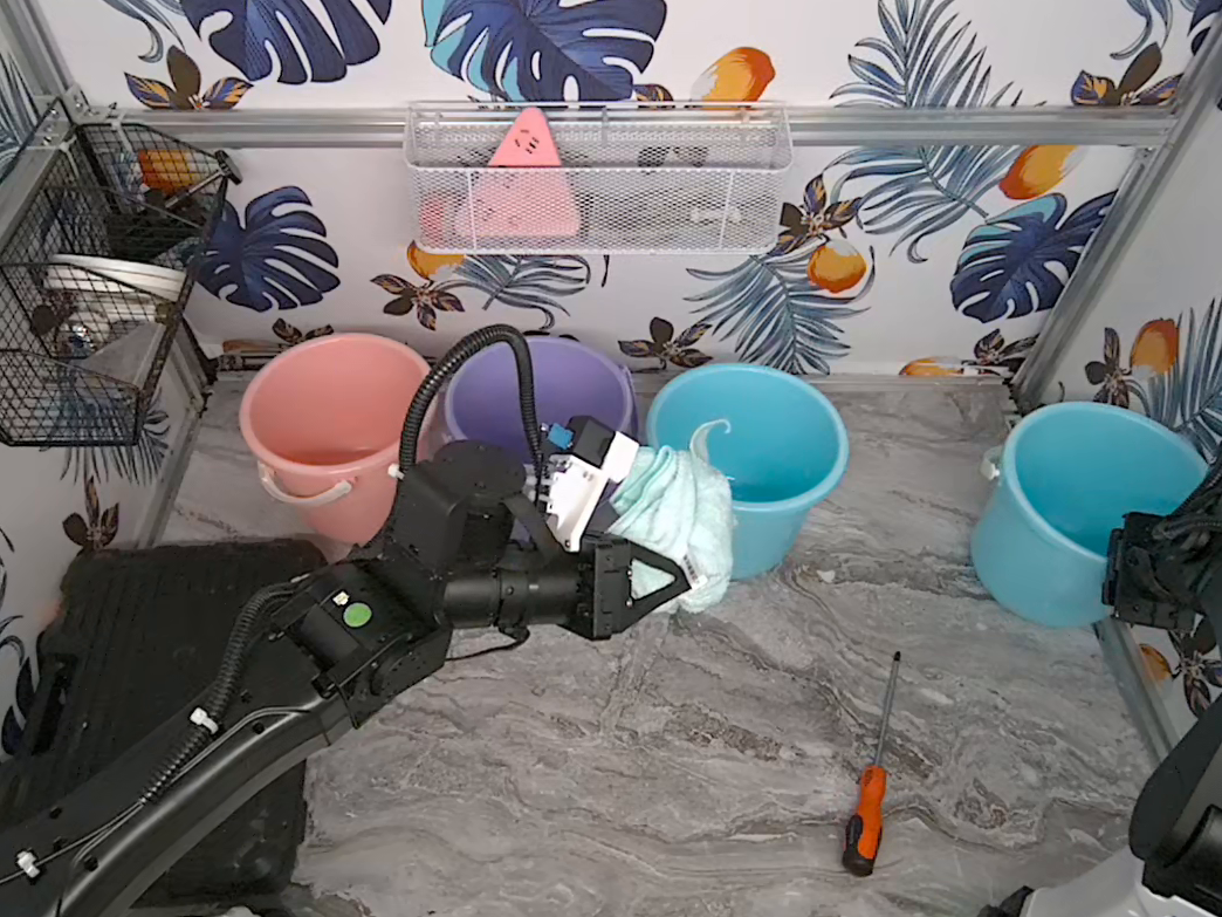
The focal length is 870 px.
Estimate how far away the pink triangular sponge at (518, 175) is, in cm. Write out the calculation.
True size ~ 13.3 cm
Edges: (518, 110), (518, 240)
Size in pixels = 240 - 110 = 130 px
Distance from the camera = focal length * true size / size in pixels = 870 * 13.3 / 130 = 89.0 cm
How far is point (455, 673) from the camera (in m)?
0.96
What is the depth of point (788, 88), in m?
0.94
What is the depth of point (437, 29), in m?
0.88
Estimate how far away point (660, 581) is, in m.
0.63
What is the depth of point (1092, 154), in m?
1.00
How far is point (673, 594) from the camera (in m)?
0.63
